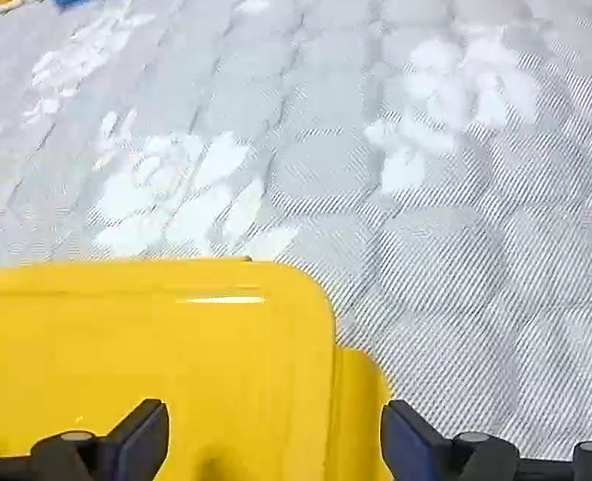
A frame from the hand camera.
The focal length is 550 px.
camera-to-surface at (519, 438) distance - 9 inches
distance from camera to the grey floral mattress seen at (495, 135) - 14 inches
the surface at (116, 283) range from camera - 7 inches
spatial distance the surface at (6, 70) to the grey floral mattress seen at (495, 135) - 21 inches
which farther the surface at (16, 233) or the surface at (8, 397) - The surface at (16, 233)
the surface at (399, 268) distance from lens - 12 inches
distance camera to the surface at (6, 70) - 23 inches
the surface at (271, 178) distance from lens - 14 inches
